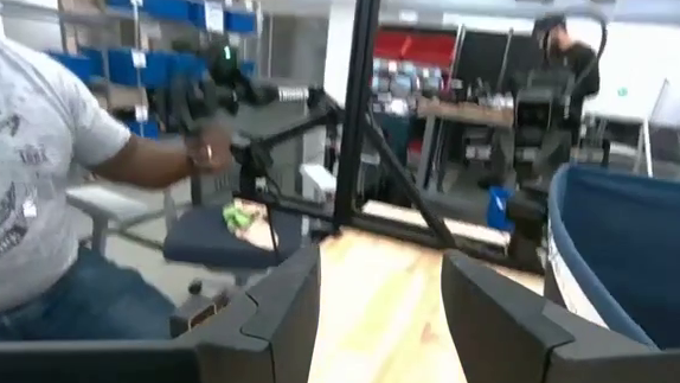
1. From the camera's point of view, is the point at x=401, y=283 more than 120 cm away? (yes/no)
no
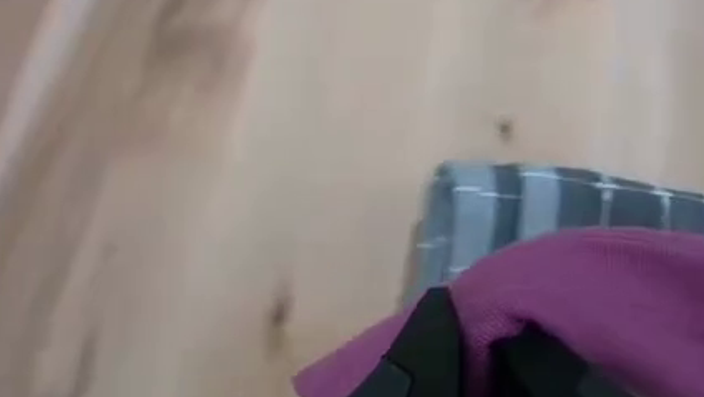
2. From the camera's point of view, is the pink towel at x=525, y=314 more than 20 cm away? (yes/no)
no
